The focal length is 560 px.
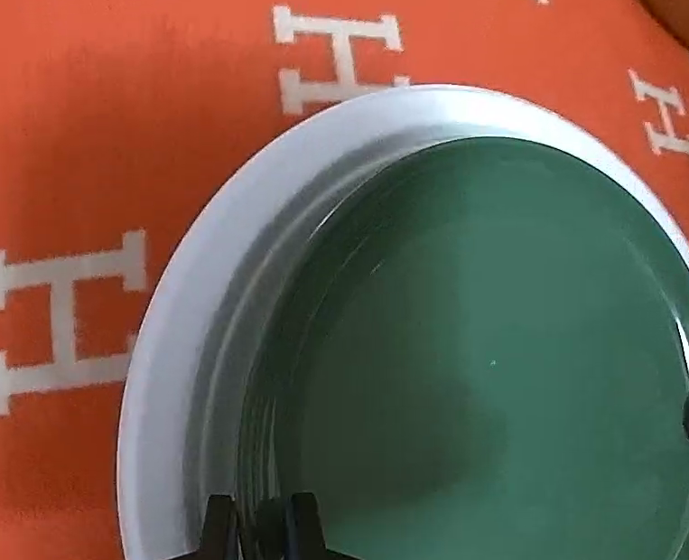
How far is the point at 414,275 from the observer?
0.15m

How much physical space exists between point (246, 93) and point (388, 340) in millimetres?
85

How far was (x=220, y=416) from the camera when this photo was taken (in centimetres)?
12.1

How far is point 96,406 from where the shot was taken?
5.01 inches

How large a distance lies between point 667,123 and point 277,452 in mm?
246

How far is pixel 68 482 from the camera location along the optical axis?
0.12 m

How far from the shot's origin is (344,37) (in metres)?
0.18

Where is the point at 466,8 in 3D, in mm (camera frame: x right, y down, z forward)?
(53, -111, 204)

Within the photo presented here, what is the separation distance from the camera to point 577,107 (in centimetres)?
21.3

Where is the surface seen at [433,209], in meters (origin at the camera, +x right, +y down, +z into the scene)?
(0.025, -0.020, 0.150)

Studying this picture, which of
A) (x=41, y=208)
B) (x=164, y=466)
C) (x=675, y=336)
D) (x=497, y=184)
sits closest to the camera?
(x=164, y=466)

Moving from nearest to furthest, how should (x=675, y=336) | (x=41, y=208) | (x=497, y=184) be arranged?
(x=41, y=208)
(x=497, y=184)
(x=675, y=336)

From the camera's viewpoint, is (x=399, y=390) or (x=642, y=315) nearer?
(x=399, y=390)

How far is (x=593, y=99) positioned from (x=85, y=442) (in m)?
0.23

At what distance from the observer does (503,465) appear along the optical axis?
5.77 inches

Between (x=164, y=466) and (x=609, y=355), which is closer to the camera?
(x=164, y=466)

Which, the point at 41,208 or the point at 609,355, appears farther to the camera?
the point at 609,355

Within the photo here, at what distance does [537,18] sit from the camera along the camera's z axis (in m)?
0.22

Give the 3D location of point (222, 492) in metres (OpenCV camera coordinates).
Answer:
(-0.027, 0.048, 0.118)

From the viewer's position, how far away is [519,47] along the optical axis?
209 millimetres

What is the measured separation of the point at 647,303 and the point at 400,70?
0.11m

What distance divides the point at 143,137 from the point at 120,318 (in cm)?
5.3
